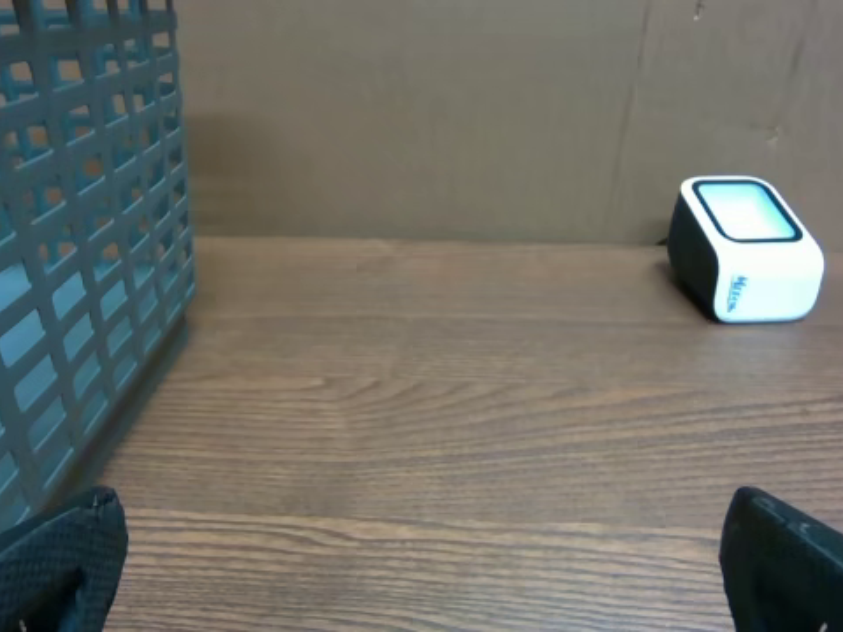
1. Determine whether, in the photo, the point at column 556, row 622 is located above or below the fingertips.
below
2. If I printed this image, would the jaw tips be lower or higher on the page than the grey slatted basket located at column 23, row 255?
lower
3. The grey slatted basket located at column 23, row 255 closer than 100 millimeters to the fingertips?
no
